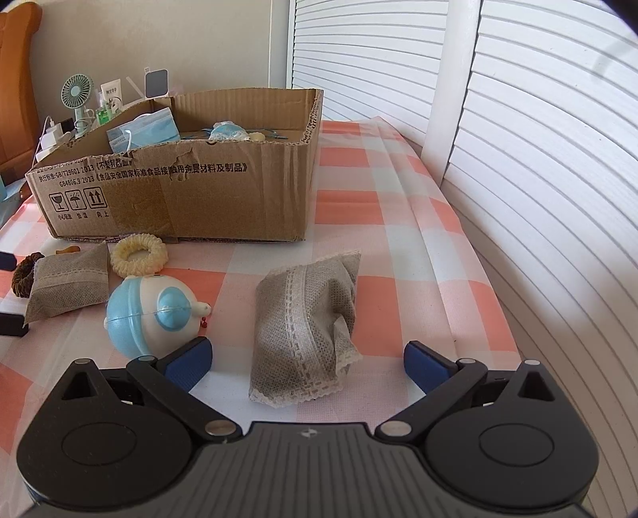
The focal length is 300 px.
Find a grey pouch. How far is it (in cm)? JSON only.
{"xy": [304, 353], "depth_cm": 12.6}
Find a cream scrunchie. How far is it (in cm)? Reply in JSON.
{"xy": [149, 265], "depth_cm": 17.7}
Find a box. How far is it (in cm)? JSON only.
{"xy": [189, 189], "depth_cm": 17.5}
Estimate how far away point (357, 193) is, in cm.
26.1
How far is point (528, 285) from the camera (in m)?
0.25
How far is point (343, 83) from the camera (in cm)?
56.0
